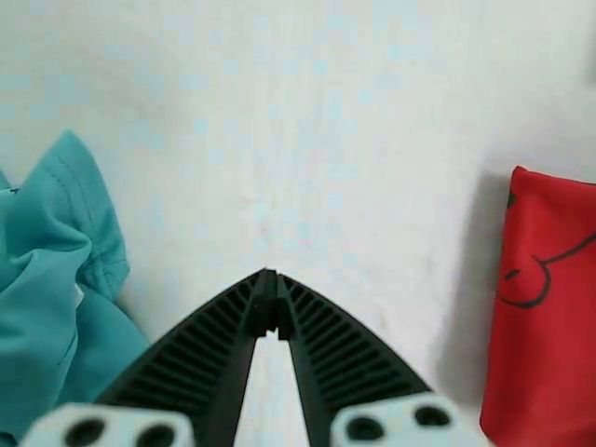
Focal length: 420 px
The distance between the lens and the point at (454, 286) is two hundred ten millimetres.
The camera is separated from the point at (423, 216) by two hundred three millimetres.
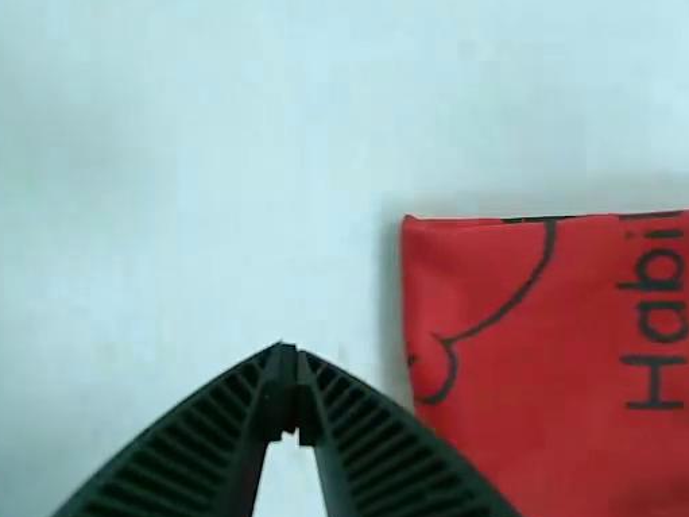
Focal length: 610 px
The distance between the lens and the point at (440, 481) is ninety millimetres.
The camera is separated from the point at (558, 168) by two hundred millimetres.
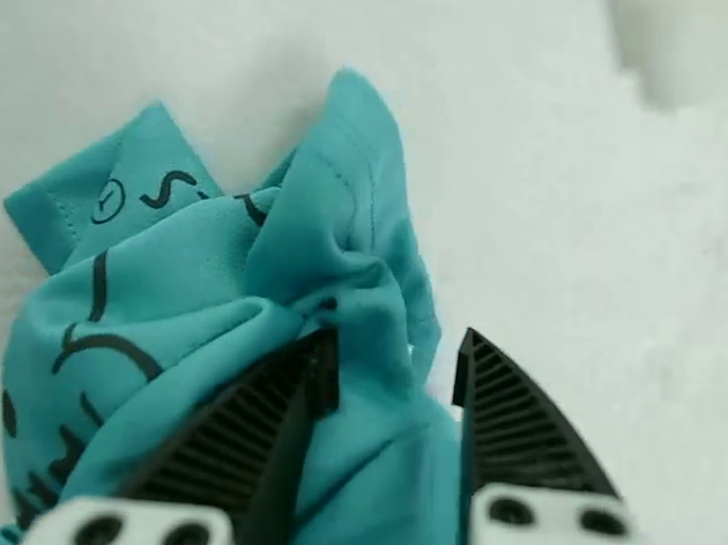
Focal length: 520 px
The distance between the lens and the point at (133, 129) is one hundred twenty-nine millimetres.
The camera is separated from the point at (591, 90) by one hundred twenty-two millimetres.
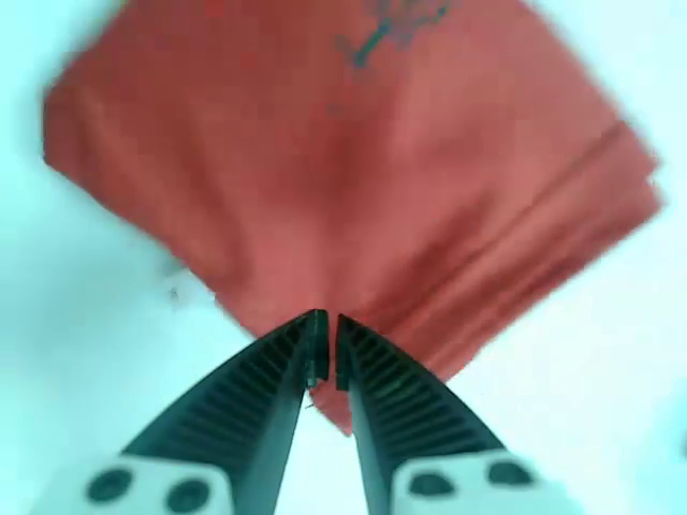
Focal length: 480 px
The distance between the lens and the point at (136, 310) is one hundred eighty-four millimetres.
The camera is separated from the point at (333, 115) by one hundred seventy-one millimetres.
